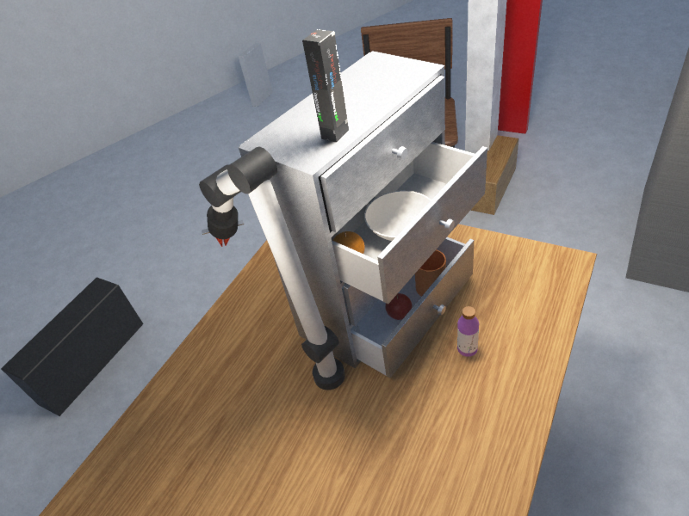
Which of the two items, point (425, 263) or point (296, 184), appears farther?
point (425, 263)

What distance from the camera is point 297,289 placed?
113.0cm

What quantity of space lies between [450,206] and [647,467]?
125.5 cm

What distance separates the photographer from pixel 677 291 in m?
2.25

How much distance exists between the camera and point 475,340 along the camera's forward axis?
1.32m

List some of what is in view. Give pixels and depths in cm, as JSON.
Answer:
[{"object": "bowl", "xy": [394, 212], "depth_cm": 129.4}, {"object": "box", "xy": [326, 83], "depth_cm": 93.6}, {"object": "bottle", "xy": [468, 332], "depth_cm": 129.0}]

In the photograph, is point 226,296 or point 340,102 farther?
point 226,296

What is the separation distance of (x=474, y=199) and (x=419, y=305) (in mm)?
285

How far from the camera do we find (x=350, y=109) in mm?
1100

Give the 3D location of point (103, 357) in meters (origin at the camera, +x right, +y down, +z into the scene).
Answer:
(-1.055, 0.436, 2.365)

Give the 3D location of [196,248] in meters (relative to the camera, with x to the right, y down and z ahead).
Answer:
(-0.787, -0.053, 2.875)

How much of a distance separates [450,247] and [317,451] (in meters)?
0.65

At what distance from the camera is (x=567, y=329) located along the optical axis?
4.510 feet

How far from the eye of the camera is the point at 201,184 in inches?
41.67

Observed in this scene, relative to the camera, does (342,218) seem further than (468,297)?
No

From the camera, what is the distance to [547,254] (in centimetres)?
156.5

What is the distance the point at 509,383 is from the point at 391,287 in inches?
17.01

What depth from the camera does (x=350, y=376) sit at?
53.77 inches
